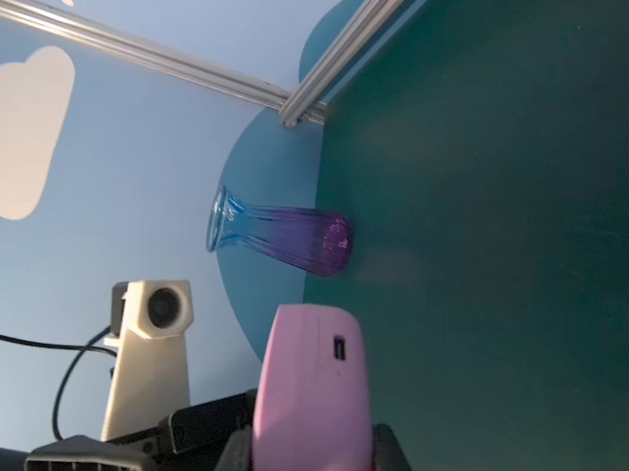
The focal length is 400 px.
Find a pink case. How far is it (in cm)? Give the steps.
Location: (311, 412)
Edges: (253, 429), (371, 429)
Size in pixels = 371 − 253 = 118 px
Physical size ≈ 2.6 cm
Distance = focal length × physical size / size in pixels = 400 × 2.6 / 118 = 8.8 cm
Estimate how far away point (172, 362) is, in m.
0.226
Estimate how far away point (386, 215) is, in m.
0.574
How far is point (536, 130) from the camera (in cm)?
36.7
